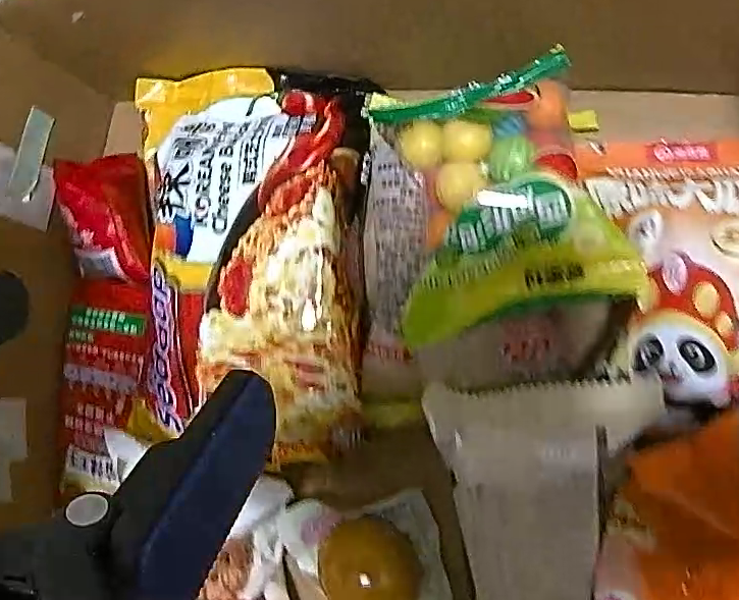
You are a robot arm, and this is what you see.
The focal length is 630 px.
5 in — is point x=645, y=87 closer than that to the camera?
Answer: no
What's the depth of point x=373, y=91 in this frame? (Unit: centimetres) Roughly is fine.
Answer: Approximately 25 cm.
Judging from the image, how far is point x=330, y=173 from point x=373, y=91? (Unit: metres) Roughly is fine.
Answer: Just about 0.05 m.
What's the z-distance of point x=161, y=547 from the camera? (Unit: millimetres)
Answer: Approximately 78 mm.
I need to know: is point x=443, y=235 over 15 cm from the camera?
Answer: yes
